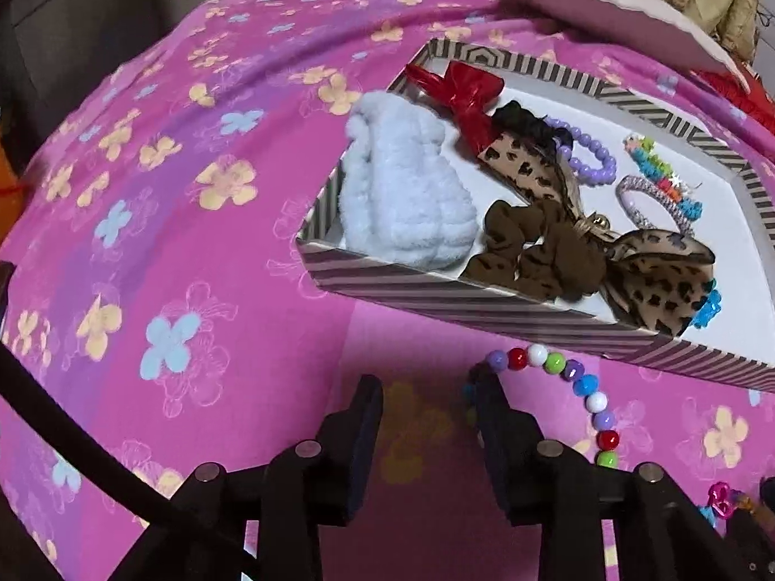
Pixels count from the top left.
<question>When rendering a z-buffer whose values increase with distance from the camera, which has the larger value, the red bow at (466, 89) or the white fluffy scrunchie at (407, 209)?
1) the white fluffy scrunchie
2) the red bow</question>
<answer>2) the red bow</answer>
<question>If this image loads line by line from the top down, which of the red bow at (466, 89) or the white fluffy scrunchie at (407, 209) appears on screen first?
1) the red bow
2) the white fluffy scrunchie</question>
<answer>1) the red bow</answer>
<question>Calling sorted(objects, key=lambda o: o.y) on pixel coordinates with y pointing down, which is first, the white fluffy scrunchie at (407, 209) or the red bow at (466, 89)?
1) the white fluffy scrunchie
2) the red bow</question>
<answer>2) the red bow</answer>
